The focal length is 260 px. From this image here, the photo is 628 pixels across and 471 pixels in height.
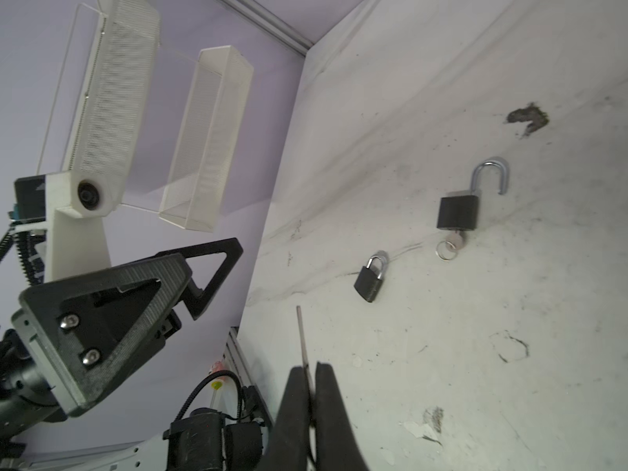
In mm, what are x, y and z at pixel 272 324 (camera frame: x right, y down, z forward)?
(-80, 162, 521)

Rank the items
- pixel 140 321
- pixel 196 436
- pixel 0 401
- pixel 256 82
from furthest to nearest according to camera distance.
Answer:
pixel 256 82
pixel 196 436
pixel 0 401
pixel 140 321

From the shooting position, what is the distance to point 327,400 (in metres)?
0.075

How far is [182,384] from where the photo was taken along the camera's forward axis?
0.680 meters

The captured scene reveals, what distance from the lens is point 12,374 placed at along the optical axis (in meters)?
0.177

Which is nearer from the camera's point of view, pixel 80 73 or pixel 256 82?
pixel 80 73

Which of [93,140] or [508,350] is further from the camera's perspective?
[93,140]

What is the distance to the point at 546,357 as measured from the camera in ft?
0.591

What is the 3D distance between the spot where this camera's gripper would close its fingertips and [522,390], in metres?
0.180

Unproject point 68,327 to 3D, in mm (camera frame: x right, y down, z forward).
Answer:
(-128, 45, 136)

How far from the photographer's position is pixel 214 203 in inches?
20.21

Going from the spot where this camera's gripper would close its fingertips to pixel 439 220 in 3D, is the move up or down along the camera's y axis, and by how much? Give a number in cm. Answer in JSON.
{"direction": "up", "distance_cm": 6.2}

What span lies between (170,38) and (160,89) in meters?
0.107

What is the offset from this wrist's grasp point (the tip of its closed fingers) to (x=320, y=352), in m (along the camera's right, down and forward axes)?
(0.012, 0.106, 0.282)

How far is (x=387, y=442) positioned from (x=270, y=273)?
1.216 ft

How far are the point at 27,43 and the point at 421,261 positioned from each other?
71.0cm

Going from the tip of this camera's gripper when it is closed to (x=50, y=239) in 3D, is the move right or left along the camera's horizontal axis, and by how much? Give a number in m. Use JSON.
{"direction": "left", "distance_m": 0.171}

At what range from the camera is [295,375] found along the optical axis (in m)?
0.088

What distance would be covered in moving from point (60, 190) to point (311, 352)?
1.105 feet

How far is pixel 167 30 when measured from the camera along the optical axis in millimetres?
540

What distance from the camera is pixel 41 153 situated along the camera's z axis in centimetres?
45.8

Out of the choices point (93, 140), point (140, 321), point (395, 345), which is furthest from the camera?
point (93, 140)

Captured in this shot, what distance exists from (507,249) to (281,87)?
642 mm

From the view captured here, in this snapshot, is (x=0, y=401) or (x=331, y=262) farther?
(x=331, y=262)

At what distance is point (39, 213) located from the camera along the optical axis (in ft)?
0.577

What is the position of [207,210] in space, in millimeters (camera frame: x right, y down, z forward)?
(-205, -46, 503)

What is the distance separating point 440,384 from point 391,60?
380 mm
